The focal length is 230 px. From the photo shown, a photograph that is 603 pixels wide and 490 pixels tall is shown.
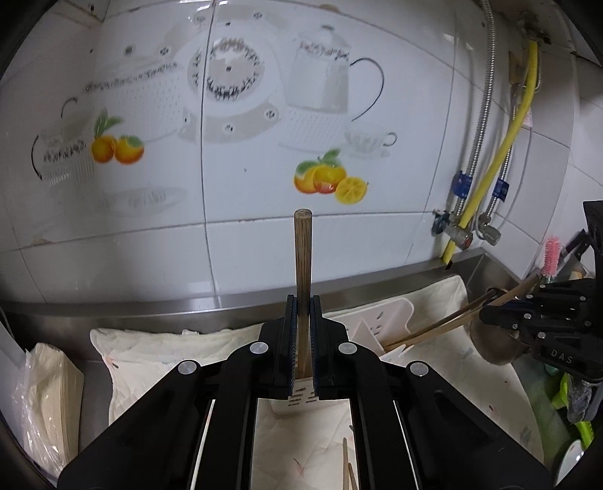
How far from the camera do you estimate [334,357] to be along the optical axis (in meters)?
0.078

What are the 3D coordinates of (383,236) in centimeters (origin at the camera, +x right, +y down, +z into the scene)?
(12.4, -1.0, 34.6)

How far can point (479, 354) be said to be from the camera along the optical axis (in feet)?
1.123

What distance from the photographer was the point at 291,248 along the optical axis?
0.299 metres

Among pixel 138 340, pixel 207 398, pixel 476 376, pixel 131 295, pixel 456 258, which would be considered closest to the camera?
pixel 207 398

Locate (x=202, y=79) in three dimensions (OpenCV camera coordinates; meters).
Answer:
(-0.094, -0.151, 0.160)

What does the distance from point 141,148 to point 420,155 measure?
0.346 metres

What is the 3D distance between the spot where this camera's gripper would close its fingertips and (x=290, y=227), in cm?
16.1

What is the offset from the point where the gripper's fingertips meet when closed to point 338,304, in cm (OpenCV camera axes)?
(5.5, 6.1, 22.2)

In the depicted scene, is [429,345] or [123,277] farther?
[429,345]

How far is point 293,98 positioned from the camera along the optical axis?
20.0 cm

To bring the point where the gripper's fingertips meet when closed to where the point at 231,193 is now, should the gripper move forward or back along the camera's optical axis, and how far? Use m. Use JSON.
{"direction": "forward", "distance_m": 0.103}

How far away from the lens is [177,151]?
7.44 inches

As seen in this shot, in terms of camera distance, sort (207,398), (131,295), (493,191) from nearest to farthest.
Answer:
(207,398)
(131,295)
(493,191)

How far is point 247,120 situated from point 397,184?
21.7 cm

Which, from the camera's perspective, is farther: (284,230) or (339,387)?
(284,230)

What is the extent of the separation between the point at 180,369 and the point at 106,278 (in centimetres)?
27.1

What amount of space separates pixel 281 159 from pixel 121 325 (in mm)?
301

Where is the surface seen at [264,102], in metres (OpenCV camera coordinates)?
(-0.038, -0.137, 0.194)

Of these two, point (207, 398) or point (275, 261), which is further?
point (275, 261)

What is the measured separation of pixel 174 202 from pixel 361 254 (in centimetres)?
26.9

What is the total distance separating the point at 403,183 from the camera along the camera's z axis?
30.4 centimetres

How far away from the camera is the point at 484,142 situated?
0.309 metres

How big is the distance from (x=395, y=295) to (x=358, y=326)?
160mm

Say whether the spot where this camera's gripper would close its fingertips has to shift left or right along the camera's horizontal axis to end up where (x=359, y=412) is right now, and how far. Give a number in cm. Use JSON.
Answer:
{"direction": "right", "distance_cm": 1.7}

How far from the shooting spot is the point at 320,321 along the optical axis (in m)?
0.098

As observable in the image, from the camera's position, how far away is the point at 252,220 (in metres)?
0.260
